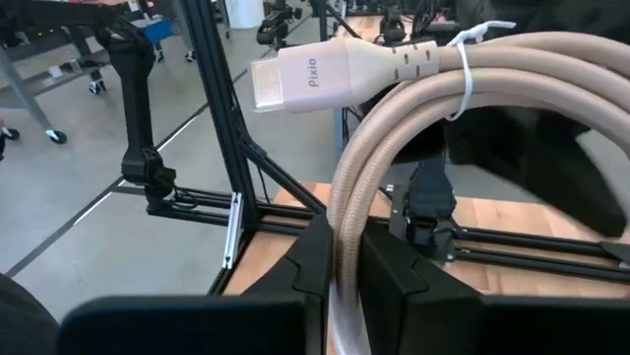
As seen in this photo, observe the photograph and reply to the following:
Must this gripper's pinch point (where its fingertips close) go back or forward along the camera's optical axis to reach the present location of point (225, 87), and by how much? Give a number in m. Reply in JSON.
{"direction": "forward", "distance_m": 0.429}

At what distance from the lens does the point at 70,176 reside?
2.54m

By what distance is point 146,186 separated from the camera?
2.392 feet

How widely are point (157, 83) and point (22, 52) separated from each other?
1320 mm

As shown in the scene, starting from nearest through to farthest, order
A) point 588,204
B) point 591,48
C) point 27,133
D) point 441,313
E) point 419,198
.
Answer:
point 441,313 < point 591,48 < point 588,204 < point 419,198 < point 27,133

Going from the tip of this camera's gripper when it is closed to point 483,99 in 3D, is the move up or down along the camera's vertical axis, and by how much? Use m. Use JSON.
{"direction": "up", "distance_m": 0.040}

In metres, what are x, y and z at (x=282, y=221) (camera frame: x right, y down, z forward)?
(-0.071, 0.104, 0.725)

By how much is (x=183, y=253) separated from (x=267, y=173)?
4.636 ft

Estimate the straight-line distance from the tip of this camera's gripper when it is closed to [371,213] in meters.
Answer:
0.63

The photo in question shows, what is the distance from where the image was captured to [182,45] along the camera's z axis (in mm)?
5007

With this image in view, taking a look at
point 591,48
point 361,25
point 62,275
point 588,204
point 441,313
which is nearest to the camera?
point 441,313

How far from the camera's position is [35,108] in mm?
2883

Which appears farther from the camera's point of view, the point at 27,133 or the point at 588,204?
the point at 27,133

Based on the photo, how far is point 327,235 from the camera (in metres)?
0.09

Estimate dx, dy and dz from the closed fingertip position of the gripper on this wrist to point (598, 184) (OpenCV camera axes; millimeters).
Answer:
(92, -15, 4)

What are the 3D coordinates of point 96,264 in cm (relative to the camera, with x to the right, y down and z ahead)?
(-121.4, 50.1, 177.7)

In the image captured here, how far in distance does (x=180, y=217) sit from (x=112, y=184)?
2004mm

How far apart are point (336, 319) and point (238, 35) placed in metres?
5.75

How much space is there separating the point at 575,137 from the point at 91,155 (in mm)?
3356

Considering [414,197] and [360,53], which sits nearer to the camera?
[360,53]

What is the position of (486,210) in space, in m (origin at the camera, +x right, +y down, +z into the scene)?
(0.384, 0.078, 0.704)

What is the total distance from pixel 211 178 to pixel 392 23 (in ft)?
5.19

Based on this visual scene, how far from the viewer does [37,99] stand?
3.86 m

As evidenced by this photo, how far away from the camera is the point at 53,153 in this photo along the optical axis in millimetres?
2858

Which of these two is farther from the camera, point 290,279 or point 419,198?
point 419,198

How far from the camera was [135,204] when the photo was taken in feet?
7.18

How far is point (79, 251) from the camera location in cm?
187.1
